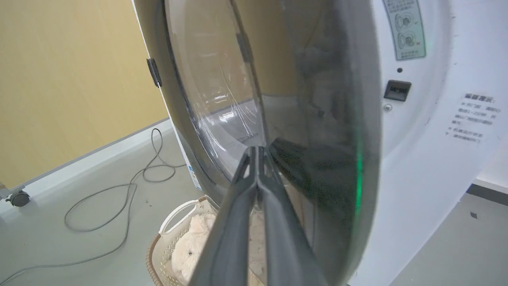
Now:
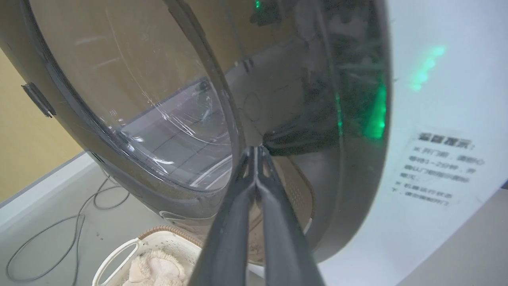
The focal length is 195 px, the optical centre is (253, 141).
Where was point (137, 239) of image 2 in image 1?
[197, 200]
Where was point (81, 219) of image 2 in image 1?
[133, 187]
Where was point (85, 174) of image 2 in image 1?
[136, 150]
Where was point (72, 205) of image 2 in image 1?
[123, 175]
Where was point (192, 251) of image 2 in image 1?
hidden
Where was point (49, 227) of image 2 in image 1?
[102, 190]
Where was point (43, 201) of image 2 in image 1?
[97, 169]
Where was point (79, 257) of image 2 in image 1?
[129, 217]
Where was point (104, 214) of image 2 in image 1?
[153, 186]
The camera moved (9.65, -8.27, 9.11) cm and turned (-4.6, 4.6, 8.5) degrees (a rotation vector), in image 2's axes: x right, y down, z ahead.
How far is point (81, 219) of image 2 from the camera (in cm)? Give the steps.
Same point in image 1: (133, 187)
Lens distortion: too large to triangulate
Depth: about 70.8 cm
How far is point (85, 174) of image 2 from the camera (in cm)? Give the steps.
Same point in image 1: (136, 150)
Lens distortion: too large to triangulate
Depth: about 90.9 cm
